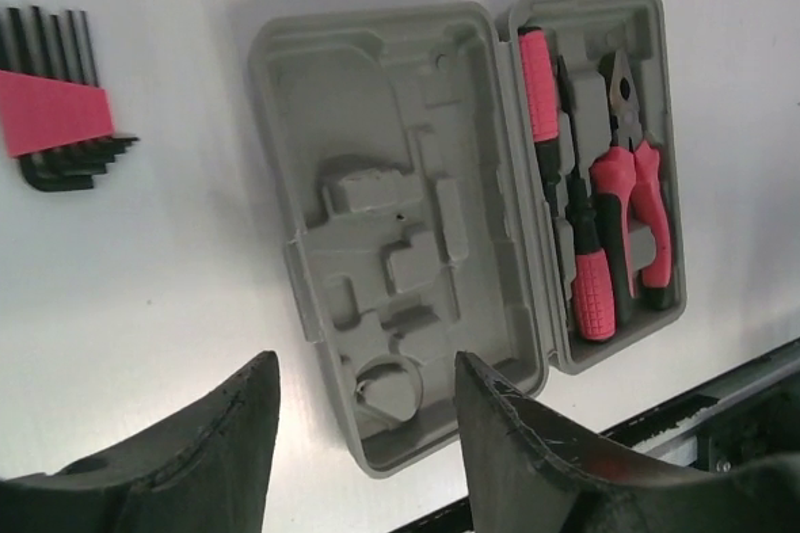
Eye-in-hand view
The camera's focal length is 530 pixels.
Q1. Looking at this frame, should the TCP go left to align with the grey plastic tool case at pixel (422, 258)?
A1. no

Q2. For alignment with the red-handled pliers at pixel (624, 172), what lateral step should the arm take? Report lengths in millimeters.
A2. Something like 148 millimeters to the right.

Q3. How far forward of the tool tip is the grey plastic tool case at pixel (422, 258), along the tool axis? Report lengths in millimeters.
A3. Close to 94 millimeters.

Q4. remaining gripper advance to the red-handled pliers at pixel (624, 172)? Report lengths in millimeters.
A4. Something like 168 millimeters.

